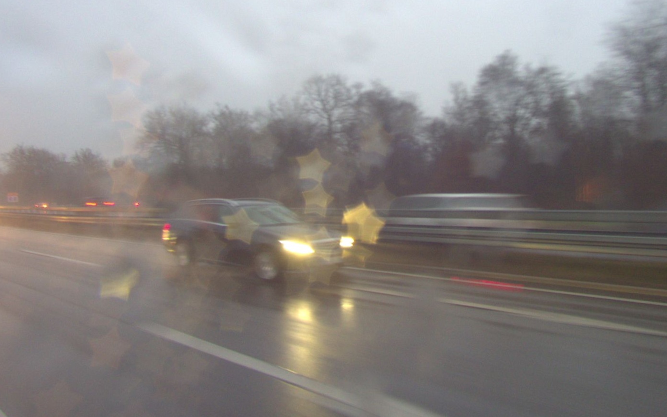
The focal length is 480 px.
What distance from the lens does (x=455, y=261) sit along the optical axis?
32.7 feet

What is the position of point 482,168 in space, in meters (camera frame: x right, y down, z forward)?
(11.31, -2.98, 35.83)

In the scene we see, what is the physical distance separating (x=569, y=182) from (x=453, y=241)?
27260mm

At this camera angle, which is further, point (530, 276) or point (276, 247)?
point (276, 247)

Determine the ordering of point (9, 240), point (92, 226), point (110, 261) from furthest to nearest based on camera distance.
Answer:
1. point (92, 226)
2. point (9, 240)
3. point (110, 261)

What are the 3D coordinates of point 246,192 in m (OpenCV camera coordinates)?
(-10.40, -1.86, 57.08)

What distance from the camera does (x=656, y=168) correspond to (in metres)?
27.4

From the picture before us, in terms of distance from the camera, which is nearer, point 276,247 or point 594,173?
point 276,247

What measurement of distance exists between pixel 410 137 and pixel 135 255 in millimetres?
39613

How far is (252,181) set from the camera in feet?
197

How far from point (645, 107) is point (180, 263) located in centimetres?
2957

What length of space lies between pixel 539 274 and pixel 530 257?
1.21 meters

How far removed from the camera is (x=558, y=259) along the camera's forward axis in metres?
9.95

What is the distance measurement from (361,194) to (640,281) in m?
39.4

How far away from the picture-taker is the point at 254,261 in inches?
394

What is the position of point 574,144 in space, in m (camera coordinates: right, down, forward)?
(14.97, -3.88, 29.17)

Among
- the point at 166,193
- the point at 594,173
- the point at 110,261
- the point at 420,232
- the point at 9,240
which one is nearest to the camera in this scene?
the point at 420,232

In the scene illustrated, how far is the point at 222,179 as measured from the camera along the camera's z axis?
224 feet

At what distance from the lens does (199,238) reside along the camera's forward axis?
393 inches

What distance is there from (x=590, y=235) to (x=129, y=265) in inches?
406

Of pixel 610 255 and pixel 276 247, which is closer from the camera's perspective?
pixel 610 255

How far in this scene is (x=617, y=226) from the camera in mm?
8648

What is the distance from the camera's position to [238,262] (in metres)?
9.91
